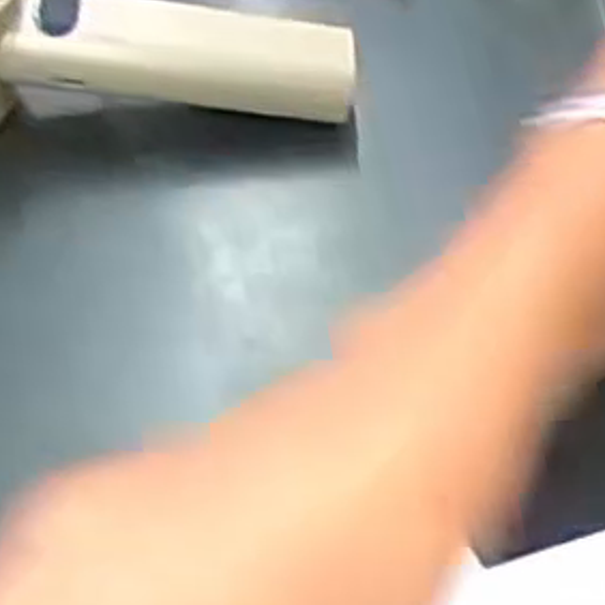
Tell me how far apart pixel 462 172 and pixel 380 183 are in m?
0.055

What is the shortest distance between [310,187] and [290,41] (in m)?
0.047

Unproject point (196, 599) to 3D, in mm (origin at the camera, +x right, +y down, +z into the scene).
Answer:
(-18, 51, 231)

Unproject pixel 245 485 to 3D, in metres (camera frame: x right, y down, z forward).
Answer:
(-0.010, 0.034, 0.251)

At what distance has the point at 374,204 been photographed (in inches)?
16.58

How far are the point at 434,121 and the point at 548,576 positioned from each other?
19.1 cm

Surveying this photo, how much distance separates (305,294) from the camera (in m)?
0.387

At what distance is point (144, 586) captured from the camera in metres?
0.229

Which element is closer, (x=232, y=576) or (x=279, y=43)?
(x=232, y=576)

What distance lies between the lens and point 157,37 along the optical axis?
40.2 centimetres

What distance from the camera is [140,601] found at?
22.8 cm

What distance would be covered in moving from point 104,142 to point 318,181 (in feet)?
0.228

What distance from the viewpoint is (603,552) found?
1.122 feet

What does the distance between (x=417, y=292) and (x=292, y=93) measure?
0.146 meters

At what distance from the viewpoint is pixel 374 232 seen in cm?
41.2

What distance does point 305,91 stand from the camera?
0.416m

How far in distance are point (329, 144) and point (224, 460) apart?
0.610 ft

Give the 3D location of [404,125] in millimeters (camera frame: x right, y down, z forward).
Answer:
(37, -64, 470)

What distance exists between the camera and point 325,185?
0.418m
